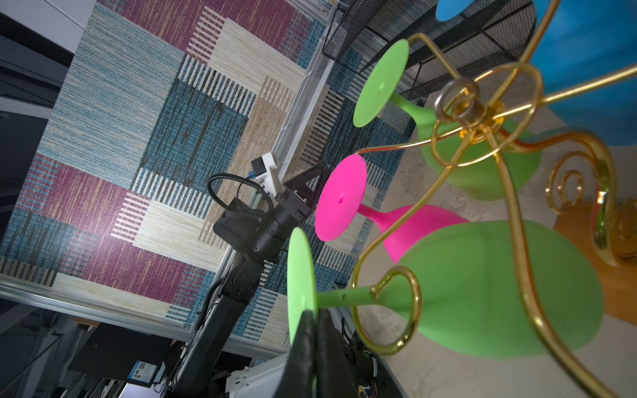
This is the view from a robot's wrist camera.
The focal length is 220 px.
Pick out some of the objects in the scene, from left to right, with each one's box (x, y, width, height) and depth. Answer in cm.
patchwork rug: [0, 0, 414, 347], 62.6 cm
pink wine glass: [315, 155, 153, 108], 19.5 cm

